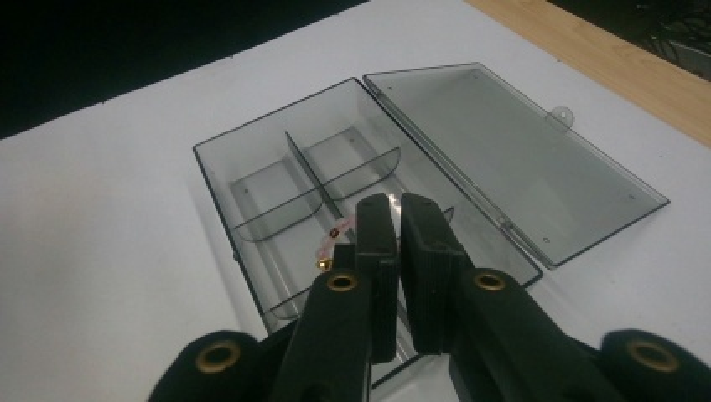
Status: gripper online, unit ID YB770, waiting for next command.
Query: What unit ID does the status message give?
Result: YB770
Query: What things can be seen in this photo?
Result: A clear divided plastic box, a beaded bracelet, a white tabletop and a black gripper.
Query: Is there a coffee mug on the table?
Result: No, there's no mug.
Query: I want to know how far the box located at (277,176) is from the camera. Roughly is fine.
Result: About 0.28 metres.
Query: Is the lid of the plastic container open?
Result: Yes, the lid is swung open and lying to the side.
